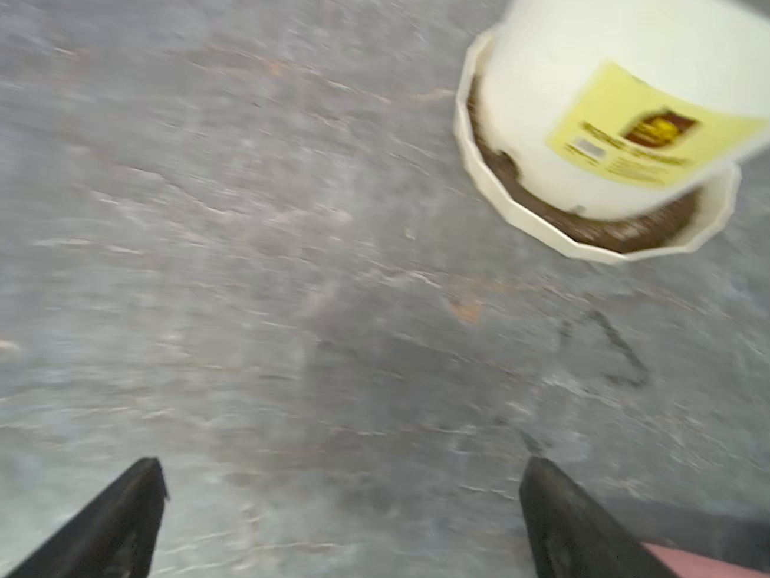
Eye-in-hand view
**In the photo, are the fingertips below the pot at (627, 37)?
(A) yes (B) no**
A

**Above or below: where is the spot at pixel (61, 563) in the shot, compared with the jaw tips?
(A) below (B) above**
A

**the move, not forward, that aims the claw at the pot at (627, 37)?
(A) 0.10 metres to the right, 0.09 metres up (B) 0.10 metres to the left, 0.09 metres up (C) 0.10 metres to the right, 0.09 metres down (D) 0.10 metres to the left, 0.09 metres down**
A

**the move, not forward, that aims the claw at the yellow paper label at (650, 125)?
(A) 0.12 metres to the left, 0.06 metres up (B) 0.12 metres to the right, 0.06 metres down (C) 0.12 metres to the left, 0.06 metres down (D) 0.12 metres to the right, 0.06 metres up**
D

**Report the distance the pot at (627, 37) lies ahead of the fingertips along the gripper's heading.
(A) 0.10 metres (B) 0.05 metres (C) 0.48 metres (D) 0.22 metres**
A

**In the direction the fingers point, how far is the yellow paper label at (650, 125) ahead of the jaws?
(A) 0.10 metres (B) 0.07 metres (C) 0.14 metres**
A

